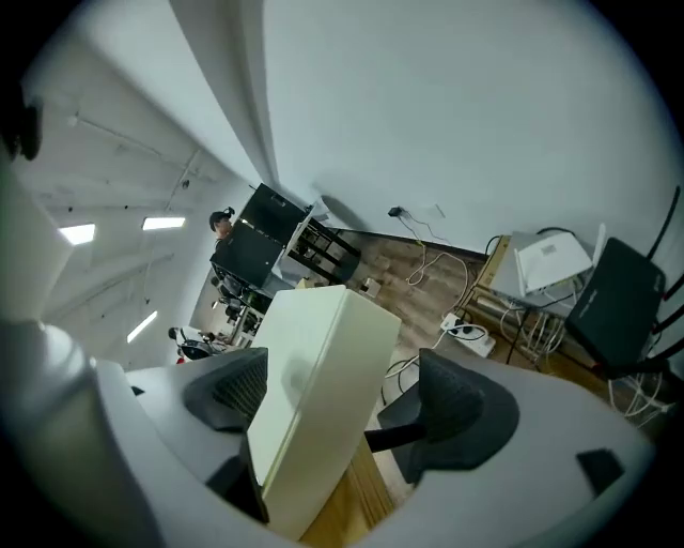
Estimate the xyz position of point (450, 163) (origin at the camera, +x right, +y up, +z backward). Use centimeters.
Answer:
(33.8, 32.9, -38.6)

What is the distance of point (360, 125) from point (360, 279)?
1254 mm

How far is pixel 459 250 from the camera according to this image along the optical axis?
2.532 feet

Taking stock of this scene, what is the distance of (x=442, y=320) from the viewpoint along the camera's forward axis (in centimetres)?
72.6

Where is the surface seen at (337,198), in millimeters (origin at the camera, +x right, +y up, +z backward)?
(-34, 646, -1388)

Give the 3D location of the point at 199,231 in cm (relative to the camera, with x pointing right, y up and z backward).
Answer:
(-373.2, 100.4, -338.1)

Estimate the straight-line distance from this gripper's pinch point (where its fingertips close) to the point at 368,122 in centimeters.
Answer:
65.3

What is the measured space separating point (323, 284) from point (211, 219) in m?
1.563

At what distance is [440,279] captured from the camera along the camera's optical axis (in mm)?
844

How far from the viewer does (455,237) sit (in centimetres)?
70.2

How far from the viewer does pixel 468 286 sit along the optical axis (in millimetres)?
687

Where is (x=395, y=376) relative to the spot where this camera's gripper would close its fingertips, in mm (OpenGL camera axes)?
(314, -541, -672)

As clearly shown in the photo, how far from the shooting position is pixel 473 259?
27.75 inches

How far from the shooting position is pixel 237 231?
1.160m

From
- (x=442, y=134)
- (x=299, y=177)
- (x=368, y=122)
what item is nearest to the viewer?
(x=442, y=134)

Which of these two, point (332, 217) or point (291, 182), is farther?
point (332, 217)

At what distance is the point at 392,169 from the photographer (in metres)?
0.602

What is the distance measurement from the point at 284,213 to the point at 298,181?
22.94 inches

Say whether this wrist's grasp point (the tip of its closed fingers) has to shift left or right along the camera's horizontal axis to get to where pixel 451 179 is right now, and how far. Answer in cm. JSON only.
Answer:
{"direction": "right", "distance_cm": 38.0}

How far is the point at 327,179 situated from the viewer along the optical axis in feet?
3.659

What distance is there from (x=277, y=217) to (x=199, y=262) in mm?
4078

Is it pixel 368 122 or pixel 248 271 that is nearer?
pixel 368 122

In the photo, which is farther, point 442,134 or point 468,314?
point 468,314

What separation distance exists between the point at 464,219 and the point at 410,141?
15.02 inches

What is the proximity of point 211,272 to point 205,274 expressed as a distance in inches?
14.62

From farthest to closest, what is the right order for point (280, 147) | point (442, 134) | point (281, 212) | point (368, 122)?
point (281, 212) > point (280, 147) > point (368, 122) > point (442, 134)

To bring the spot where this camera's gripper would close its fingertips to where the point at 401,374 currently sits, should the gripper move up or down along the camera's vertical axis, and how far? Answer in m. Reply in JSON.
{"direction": "down", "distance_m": 0.516}
